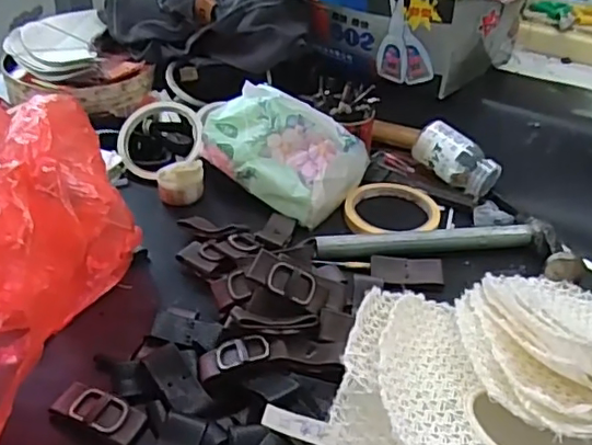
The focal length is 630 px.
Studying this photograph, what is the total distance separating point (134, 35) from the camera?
77.8 centimetres

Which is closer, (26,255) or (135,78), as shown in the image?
(26,255)

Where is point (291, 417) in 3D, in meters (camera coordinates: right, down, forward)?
(-0.002, 0.107, 0.344)

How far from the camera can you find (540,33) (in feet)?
2.665

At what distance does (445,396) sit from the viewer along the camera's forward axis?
1.187 feet

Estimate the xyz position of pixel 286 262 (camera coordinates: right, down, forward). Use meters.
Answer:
(-0.008, 0.031, 0.481)

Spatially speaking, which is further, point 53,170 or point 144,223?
point 144,223

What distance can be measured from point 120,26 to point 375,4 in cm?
33.1

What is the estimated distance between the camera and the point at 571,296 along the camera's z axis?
21.01 inches

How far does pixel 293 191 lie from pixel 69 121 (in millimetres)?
230

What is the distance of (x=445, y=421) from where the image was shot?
13.48 inches

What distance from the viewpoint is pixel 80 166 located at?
1.329 ft

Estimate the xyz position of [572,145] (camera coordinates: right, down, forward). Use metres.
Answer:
(0.289, -0.080, 0.655)

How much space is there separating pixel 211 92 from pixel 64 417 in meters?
0.427

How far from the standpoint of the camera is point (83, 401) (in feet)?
1.375

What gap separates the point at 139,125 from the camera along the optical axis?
0.688 metres

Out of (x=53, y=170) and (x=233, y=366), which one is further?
(x=233, y=366)

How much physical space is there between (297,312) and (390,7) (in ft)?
1.179

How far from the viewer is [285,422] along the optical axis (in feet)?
1.118

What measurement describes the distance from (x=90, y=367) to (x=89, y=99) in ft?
1.162

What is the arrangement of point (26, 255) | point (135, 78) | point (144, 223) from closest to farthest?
point (26, 255) → point (144, 223) → point (135, 78)

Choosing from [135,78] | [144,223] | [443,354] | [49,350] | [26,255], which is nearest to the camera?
[26,255]

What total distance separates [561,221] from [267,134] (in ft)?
1.015
